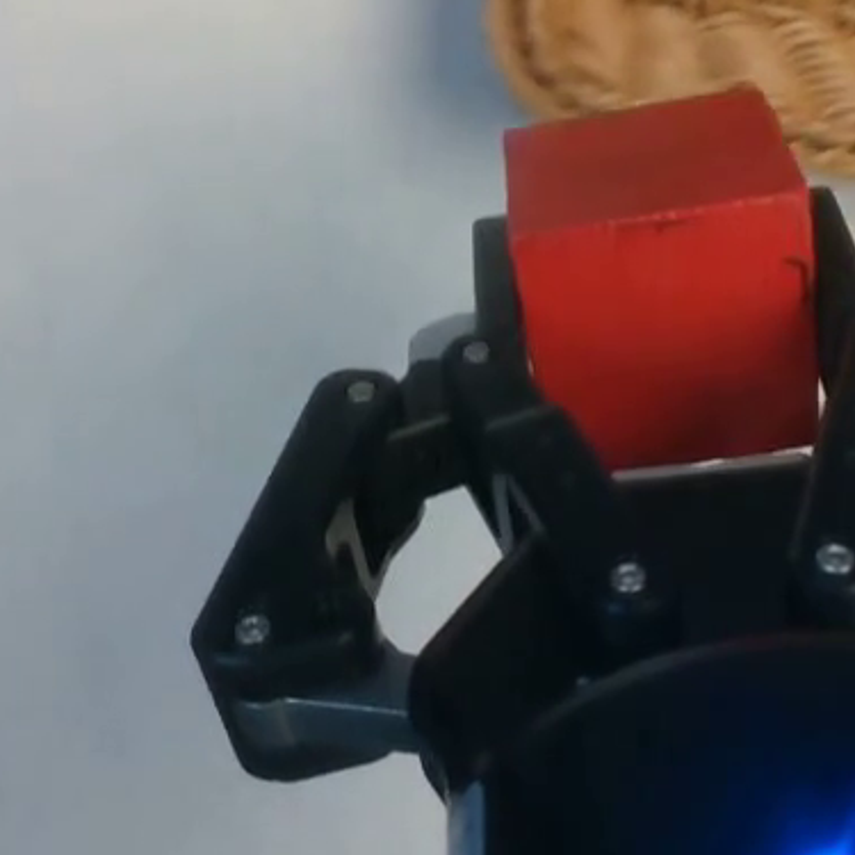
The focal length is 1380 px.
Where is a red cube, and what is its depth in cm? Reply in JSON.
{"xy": [662, 265], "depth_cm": 19.1}
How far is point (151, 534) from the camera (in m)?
0.464
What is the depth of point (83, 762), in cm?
50.1
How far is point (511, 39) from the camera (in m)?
0.337
